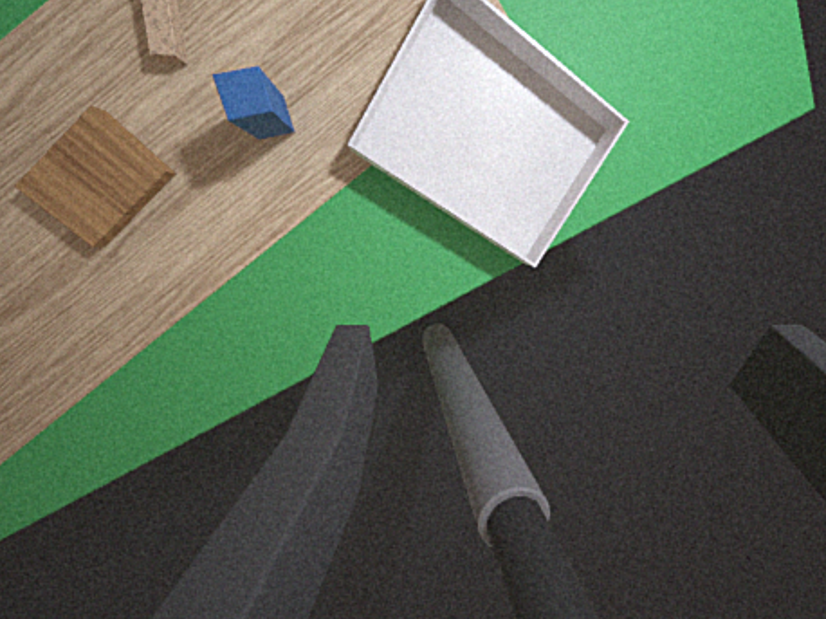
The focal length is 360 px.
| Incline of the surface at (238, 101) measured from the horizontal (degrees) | 0 |
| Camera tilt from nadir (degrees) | 15 |
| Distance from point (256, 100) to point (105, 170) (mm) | 151 |
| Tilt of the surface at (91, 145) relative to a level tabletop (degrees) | 0 |
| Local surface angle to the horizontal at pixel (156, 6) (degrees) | 0 |
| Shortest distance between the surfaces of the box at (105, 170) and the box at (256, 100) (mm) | 77 |
